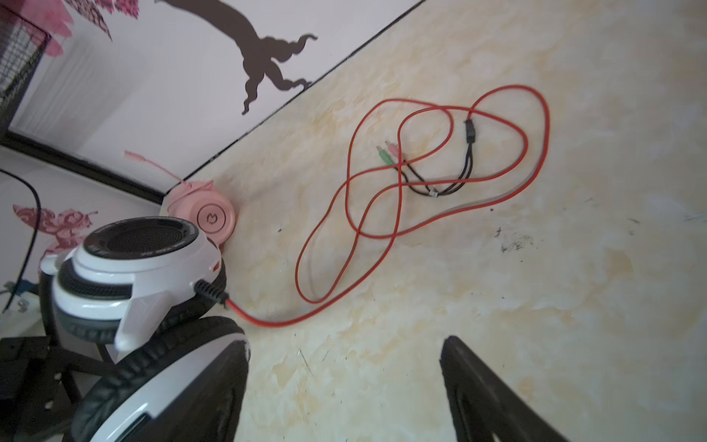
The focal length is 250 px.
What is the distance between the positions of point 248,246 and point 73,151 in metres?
0.636

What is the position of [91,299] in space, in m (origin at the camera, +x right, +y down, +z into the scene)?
(-0.148, 0.050, 0.146)

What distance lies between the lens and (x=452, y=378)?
0.088 metres

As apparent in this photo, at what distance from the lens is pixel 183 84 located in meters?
0.556

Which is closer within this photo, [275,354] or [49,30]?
[275,354]

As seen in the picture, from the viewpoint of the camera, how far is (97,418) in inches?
5.21

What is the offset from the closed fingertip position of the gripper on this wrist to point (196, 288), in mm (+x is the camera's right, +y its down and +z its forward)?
(-101, 2, 79)

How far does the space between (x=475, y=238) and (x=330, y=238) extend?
0.603ft

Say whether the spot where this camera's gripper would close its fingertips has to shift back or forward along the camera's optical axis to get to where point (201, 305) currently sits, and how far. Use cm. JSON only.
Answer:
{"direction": "forward", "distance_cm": 8.4}

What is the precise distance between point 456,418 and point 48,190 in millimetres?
971

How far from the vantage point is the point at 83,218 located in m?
0.671

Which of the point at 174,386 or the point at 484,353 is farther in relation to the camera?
the point at 484,353

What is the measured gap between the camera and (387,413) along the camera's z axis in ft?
0.779

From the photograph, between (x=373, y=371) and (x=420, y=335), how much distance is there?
0.202 feet

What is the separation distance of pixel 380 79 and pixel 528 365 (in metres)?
0.395

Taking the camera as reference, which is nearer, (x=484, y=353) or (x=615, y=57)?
(x=484, y=353)

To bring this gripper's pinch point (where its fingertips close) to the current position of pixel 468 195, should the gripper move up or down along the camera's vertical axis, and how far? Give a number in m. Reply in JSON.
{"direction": "up", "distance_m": 0.064}

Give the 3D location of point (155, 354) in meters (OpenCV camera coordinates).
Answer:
(-0.111, 0.081, 0.148)

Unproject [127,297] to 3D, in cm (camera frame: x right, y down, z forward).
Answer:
(-13.1, 5.0, 15.0)

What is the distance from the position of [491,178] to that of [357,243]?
167 mm

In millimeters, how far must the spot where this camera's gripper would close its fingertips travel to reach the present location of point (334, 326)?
223

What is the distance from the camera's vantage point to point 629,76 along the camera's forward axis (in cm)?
22.4

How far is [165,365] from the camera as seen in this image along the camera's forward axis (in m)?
0.145

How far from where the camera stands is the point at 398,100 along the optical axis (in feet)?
1.208

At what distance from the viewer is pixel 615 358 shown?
0.172 m

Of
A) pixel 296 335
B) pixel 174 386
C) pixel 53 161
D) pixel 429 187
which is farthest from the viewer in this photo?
pixel 53 161

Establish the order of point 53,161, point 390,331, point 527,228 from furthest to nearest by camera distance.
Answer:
point 53,161 > point 390,331 > point 527,228
